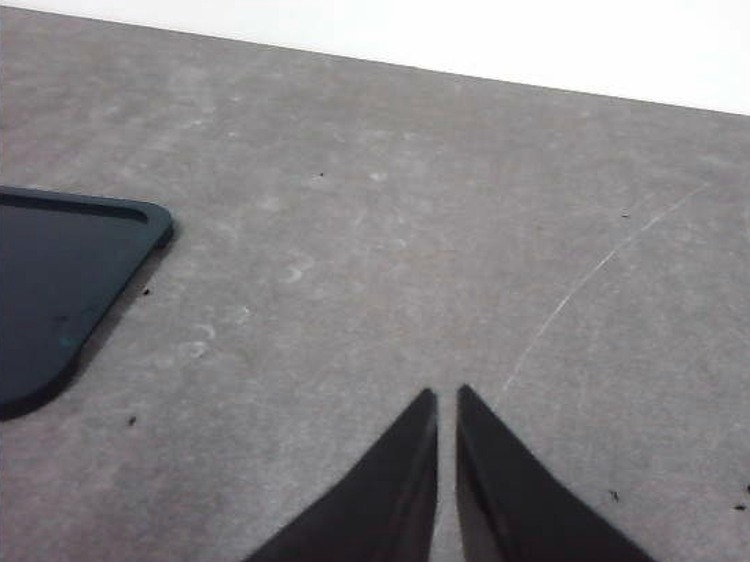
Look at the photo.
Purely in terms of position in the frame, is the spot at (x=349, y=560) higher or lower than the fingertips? Lower.
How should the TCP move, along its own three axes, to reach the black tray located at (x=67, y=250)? Left by 7.8 inches / down by 1.7 inches / forward by 8.0 inches.
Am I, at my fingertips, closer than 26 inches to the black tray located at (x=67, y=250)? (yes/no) Yes.
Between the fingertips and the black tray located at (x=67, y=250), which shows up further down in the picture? The fingertips.
